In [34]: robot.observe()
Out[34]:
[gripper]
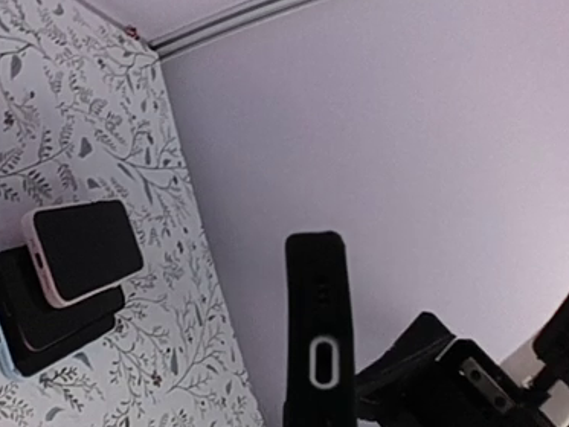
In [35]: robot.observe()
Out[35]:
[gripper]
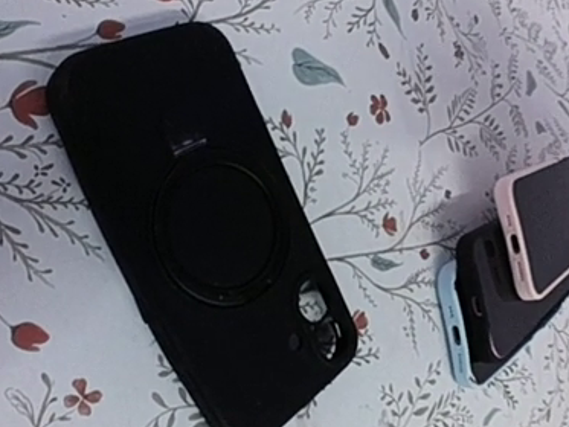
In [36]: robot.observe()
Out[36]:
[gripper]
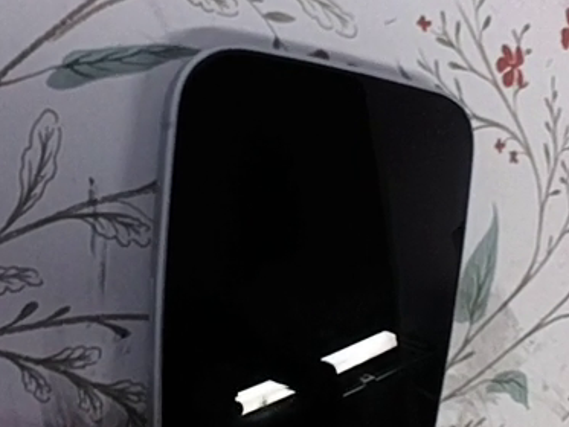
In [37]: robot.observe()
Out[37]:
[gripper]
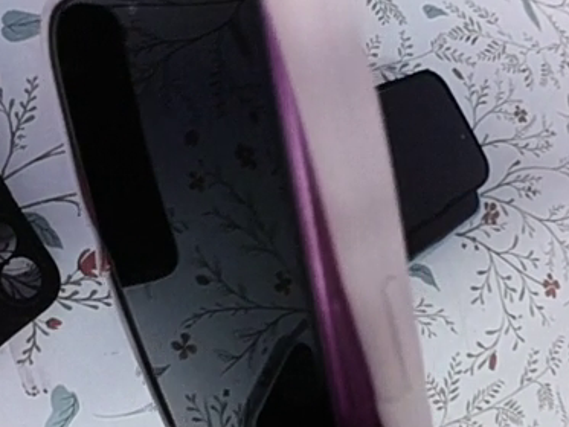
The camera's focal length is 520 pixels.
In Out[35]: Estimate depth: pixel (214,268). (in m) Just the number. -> 0.176
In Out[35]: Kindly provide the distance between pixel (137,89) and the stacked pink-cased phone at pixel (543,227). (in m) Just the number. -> 0.246
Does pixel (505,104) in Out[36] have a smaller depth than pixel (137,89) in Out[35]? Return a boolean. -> true
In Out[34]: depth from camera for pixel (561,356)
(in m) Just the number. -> 0.211
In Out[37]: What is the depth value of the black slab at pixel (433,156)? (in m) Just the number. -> 0.271
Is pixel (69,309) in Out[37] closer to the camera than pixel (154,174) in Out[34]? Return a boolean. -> true
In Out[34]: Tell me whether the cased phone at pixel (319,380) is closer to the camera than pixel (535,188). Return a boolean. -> true
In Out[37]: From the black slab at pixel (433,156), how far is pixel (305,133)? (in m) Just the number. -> 0.234
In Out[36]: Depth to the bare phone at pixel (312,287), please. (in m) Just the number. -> 0.101
